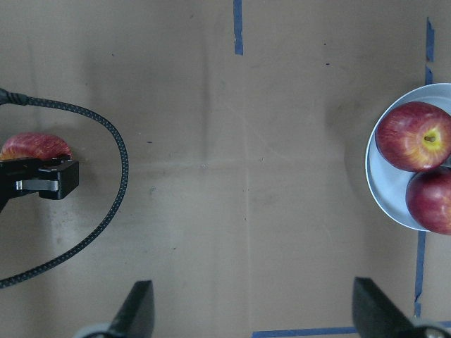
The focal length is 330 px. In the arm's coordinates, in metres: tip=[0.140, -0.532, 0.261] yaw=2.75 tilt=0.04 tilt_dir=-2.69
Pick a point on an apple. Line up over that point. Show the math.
Apple: pixel (414, 133)
Where the gripper would land: (232, 200)
Error right in the image ≈ 0.190 m
Error up in the image ≈ 0.079 m
Image right, in the arm's axes = (cos(yaw), sin(yaw)) = (cos(2.75), sin(2.75)) = (-0.924, 0.382)
Image up, in the arm's axes = (-sin(yaw), cos(yaw)) = (-0.382, -0.924)
Move = error right × image right + error up × image up = 0.190 × (-0.924, 0.382) + 0.079 × (-0.382, -0.924) = (-0.206, 0.000) m
Goal = tip + move = (0.140, -0.532) + (-0.206, 0.000) = (-0.066, -0.532) m
Distance to move = √((-0.206)² + 0.000²) = 0.206 m
Lined up already (within 0.02 m)? 0.206 ≥ 0.02, so no
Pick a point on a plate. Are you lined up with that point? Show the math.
Plate: pixel (387, 181)
Where the gripper would land: (232, 200)
Error right in the image ≈ 0.198 m
Error up in the image ≈ 0.020 m
Image right, in the arm's axes = (cos(yaw), sin(yaw)) = (cos(2.75), sin(2.75)) = (-0.924, 0.382)
Image up, in the arm's axes = (-sin(yaw), cos(yaw)) = (-0.382, -0.924)
Move = error right × image right + error up × image up = 0.198 × (-0.924, 0.382) + 0.020 × (-0.382, -0.924) = (-0.191, 0.057) m
Goal = tip + move = (0.140, -0.532) + (-0.191, 0.057) = (-0.051, -0.475) m
Distance to move = √((-0.191)² + 0.057²) = 0.199 m
Lined up (within 0.02 m)? 0.199 ≥ 0.02, so no
